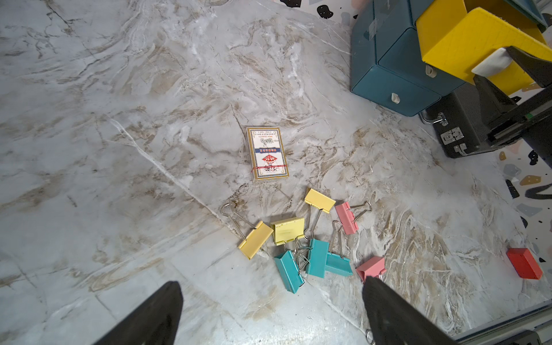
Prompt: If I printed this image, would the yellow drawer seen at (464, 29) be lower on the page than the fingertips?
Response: No.

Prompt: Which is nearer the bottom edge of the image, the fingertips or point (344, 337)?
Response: Point (344, 337) is closer to the bottom edge than the fingertips.

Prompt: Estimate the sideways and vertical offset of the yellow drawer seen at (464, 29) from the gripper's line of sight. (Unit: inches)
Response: About 9.8 inches right and 5.4 inches up.

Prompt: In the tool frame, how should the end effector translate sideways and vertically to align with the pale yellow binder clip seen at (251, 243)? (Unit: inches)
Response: Move the gripper 1.2 inches left and 4.6 inches down.

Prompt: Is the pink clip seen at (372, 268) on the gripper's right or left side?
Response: Right, I think.

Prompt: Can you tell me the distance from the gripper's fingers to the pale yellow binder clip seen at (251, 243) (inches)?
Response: Estimated at 7.5 inches.

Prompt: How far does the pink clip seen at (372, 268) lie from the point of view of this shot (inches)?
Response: Its depth is about 12.7 inches.

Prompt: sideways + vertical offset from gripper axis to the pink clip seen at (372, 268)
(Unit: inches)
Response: The alignment correction needed for the pink clip seen at (372, 268) in gripper coordinates is 6.6 inches right and 7.2 inches down.

